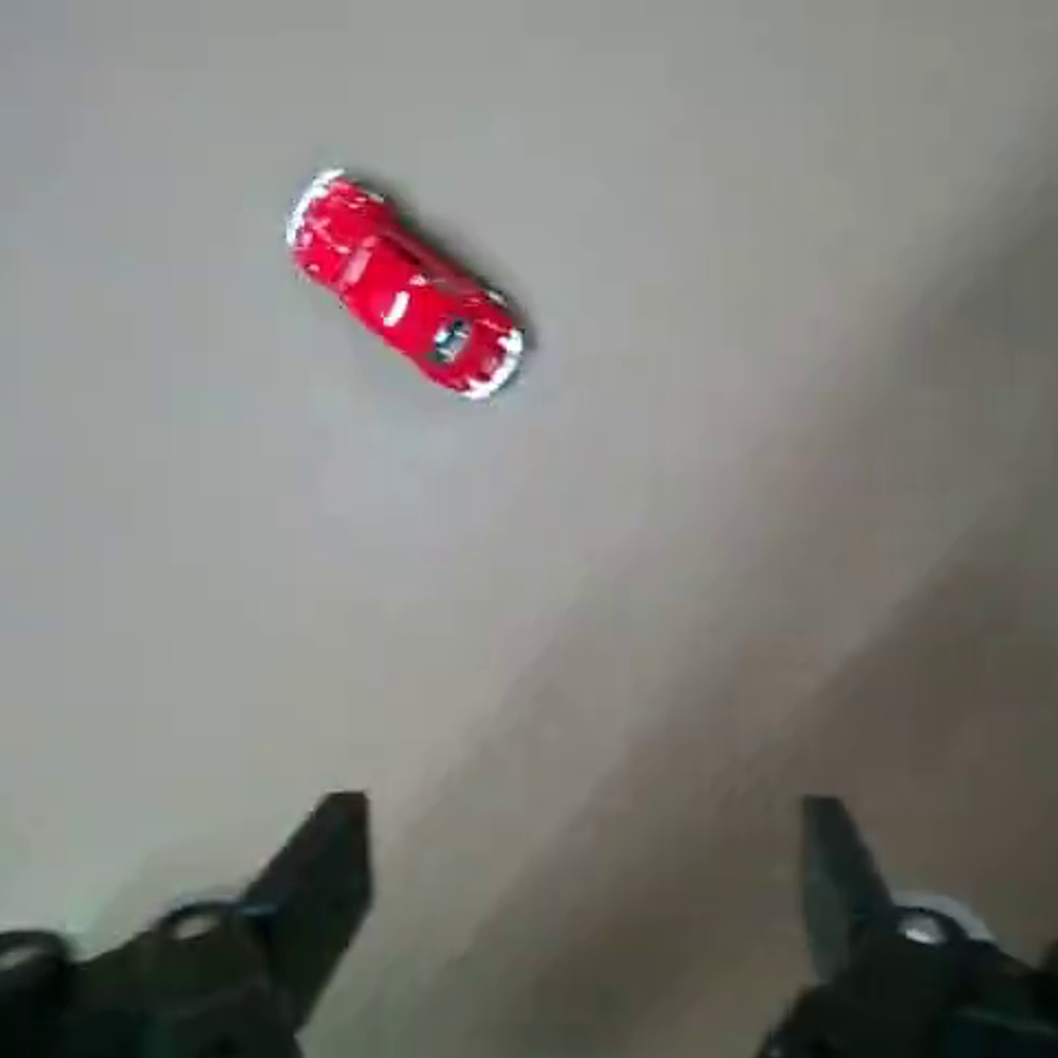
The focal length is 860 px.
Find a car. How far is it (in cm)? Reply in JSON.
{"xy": [404, 285], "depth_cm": 36.6}
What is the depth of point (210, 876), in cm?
50.1
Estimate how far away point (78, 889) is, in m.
0.517
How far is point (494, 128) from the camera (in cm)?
36.3
